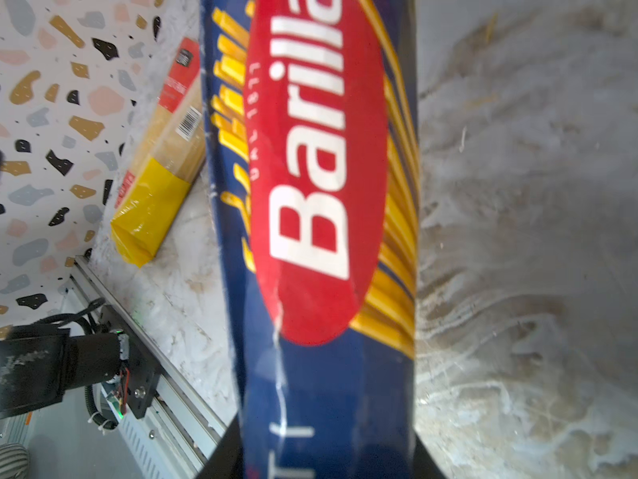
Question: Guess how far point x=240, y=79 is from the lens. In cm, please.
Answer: around 6.5cm

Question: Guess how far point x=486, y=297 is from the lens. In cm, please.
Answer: around 17.8cm

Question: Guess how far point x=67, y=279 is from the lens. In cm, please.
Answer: around 58.9cm

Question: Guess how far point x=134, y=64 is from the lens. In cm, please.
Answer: around 57.9cm

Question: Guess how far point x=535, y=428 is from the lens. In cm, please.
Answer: around 15.6cm

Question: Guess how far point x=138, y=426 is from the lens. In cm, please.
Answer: around 36.1cm

